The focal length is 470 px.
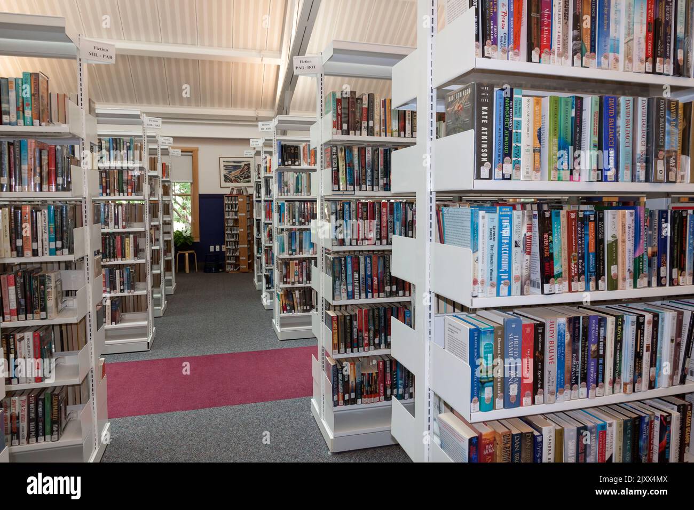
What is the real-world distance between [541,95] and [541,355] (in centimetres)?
111

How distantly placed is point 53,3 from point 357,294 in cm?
726

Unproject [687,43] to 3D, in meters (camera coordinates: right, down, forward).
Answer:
(1.22, -0.76, 1.69)

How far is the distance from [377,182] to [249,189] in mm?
8431

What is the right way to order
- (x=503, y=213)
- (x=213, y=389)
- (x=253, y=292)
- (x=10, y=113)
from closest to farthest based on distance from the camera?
(x=503, y=213)
(x=10, y=113)
(x=213, y=389)
(x=253, y=292)

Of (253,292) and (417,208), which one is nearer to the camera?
(417,208)

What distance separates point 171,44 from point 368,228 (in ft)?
22.2

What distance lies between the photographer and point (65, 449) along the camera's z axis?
8.59 ft

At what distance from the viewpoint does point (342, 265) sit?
9.91 ft

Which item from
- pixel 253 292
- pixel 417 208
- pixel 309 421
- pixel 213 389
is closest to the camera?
pixel 417 208

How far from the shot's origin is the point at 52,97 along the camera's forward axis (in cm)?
249

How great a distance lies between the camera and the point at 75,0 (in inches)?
281

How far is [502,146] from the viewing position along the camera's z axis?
146cm

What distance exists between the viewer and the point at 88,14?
24.2ft

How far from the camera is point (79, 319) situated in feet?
8.32

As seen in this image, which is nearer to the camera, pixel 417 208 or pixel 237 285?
pixel 417 208

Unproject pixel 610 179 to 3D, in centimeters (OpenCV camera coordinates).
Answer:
(90, -26, 161)

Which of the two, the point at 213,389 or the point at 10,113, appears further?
the point at 213,389

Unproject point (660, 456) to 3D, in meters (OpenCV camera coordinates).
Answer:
(1.17, 0.75, 1.76)

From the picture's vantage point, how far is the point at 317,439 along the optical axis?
308 centimetres

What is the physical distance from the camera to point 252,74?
9367 millimetres

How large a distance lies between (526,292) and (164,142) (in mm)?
6850

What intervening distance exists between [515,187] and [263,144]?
546 cm
